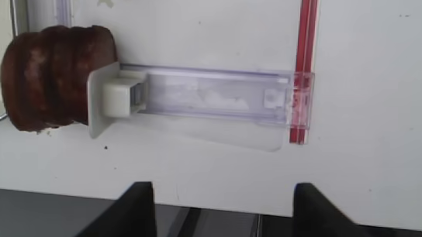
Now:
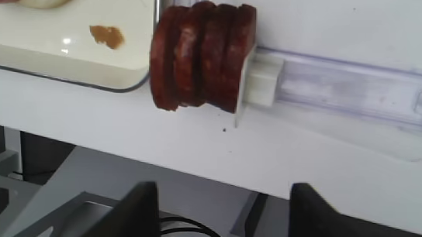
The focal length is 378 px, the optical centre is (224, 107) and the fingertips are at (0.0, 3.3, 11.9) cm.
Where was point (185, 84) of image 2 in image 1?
[39, 103]
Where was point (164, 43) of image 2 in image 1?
[14, 67]
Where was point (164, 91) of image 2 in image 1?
[20, 113]
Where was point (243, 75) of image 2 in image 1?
[90, 88]
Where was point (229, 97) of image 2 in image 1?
[83, 110]
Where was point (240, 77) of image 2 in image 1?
[86, 90]
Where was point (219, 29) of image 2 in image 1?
[67, 49]
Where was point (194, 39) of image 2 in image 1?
[44, 60]
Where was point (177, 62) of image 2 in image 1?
[28, 83]
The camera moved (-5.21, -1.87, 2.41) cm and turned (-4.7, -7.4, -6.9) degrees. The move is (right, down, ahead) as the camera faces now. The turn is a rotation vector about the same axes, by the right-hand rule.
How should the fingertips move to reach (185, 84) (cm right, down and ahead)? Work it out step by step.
In image 1: (39, 103)
Lens distortion: small
With the camera's turn undone = (39, 103) rotated by (4.7, 7.4, 6.9) degrees = (99, 55)
Disparity in x = 99 − 185 = -86 px
Pixels from centre = 99 − 224 = -125 px
Depth = (focal length × move right − pixels from centre × move ahead) / disparity = (378 × (-5.21) − (-125) × 2.41) / (-86) = (-1969.38 − (-301.25)) / (-86) = -1668.13 / (-86) = 19.4 cm
Right of the camera = (x − centre x) × depth / focal length = (185 − 224) × 19.4 / 378 = -2.0 cm
Down from the camera = (y − centre y) × depth / focal length = (84 − 107) × 19.4 / 378 = -1.2 cm
Offset = (right, down, depth) − fingertips = (-2.0, -1.2, 19.4) − (0.0, 3.3, 11.9) = (-2.0, -4.5, 7.5) cm
Would the fingertips close on that exact spot? no
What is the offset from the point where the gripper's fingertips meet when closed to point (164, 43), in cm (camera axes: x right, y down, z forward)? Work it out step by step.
In image 1: (14, 67)
Lens distortion: small
With the camera's turn undone = (14, 67) rotated by (4.7, 7.4, 6.9) degrees = (79, 18)
Disparity in x = 79 − 164 = -85 px
Pixels from centre = 79 − 224 = -145 px
Depth = (focal length × move right − pixels from centre × move ahead) / disparity = (378 × (-5.21) − (-145) × 2.41) / (-85) = (-1969.38 − (-349.45)) / (-85) = -1619.93 / (-85) = 19.1 cm
Right of the camera = (x − centre x) × depth / focal length = (164 − 224) × 19.1 / 378 = -3.0 cm
Down from the camera = (y − centre y) × depth / focal length = (43 − 107) × 19.1 / 378 = -3.2 cm
Offset = (right, down, depth) − fingertips = (-3.0, -3.2, 19.1) − (0.0, 3.3, 11.9) = (-3.0, -6.5, 7.2) cm
Would the fingertips close on that exact spot? no
